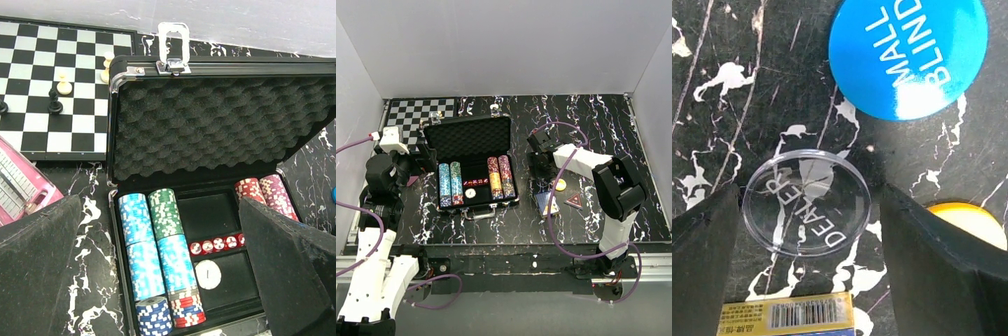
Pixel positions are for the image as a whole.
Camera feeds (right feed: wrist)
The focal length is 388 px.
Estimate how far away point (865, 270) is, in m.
0.174
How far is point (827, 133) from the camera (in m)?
0.141
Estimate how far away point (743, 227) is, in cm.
16.0
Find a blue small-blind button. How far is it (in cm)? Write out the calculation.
Position in the image: (906, 40)
Edge pixels: (828, 41), (988, 41)
Span in the image = 988 − 828 = 160 px
Real span ≈ 5.0 cm
Distance = focal length × real span ÷ span in the image = 388 × 5.0 ÷ 160 = 12.1 cm
